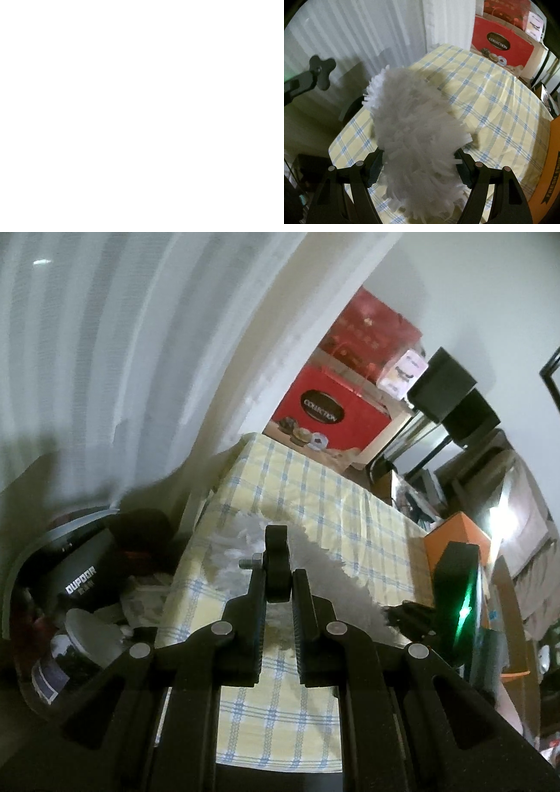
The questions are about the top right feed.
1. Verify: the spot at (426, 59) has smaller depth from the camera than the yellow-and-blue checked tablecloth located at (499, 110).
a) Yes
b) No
b)
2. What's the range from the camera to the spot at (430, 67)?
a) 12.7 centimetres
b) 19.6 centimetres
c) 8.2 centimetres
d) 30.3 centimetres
b)
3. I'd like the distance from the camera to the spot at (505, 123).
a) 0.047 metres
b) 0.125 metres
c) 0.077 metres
b)
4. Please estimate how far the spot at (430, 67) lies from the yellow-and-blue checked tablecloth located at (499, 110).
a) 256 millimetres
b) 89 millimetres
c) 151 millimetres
c)
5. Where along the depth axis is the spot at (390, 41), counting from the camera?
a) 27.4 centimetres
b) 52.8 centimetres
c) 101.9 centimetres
a)
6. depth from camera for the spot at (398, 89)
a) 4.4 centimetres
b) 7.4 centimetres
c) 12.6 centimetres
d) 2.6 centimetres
c)
